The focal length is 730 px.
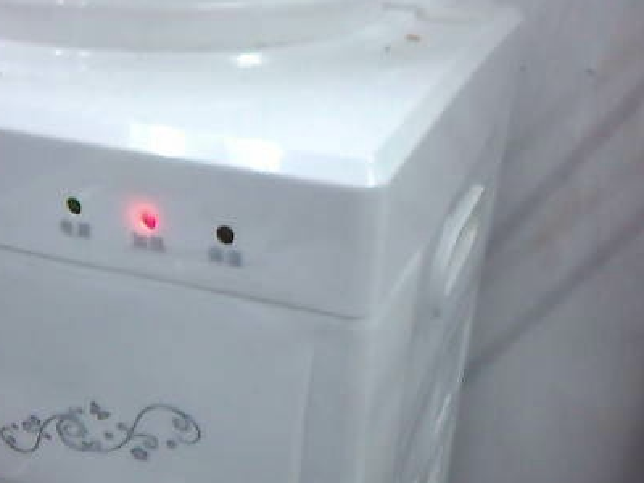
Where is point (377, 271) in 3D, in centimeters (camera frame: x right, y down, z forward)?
(1.5, 0.8, 19.6)

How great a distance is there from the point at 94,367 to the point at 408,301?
105 millimetres

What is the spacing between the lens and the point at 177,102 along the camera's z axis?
0.223 metres

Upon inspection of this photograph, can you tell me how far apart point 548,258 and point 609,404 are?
118 millimetres

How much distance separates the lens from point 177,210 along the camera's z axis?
0.200 m

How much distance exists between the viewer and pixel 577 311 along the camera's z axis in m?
0.498

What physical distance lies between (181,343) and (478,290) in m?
0.339

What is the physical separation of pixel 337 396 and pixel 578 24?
1.013 ft

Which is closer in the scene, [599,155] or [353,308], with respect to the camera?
[353,308]

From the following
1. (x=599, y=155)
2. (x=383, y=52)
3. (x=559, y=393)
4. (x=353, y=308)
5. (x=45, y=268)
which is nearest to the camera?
(x=353, y=308)

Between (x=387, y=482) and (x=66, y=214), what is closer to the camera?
(x=66, y=214)

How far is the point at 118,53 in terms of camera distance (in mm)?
263

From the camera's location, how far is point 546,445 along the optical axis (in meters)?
0.550

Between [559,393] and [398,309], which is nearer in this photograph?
[398,309]

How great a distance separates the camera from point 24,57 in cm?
25.8

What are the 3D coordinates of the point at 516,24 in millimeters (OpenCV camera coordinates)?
(96, -107, 378)

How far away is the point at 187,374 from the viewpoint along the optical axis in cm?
22.3

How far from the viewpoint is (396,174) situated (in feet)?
0.628

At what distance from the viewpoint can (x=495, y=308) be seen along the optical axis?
0.522 metres

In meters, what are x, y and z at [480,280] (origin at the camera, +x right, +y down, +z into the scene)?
(0.111, 0.028, 0.517)

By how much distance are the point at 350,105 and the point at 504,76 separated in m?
0.180

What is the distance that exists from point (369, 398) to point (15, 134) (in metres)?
0.128

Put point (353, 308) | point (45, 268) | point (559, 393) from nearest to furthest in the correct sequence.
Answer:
point (353, 308)
point (45, 268)
point (559, 393)
